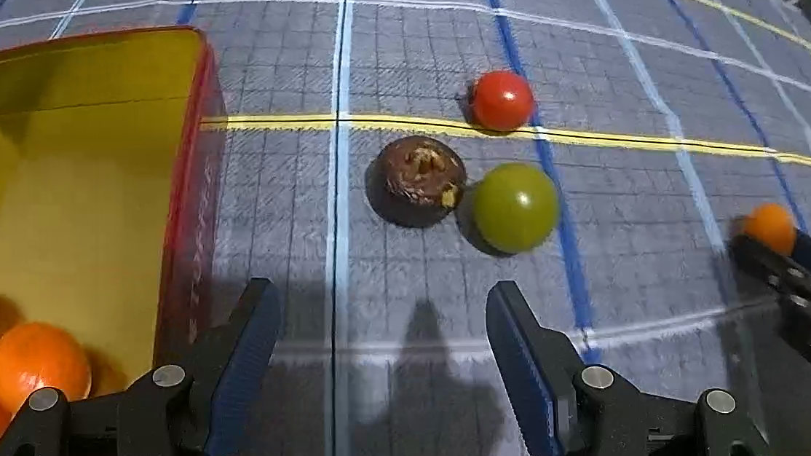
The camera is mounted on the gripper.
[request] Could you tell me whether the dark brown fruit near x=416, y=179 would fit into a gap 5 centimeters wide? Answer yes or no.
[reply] yes
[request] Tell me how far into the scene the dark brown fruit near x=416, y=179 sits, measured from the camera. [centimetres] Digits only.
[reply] 17.7
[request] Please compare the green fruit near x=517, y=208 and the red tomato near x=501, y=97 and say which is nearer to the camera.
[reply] green fruit
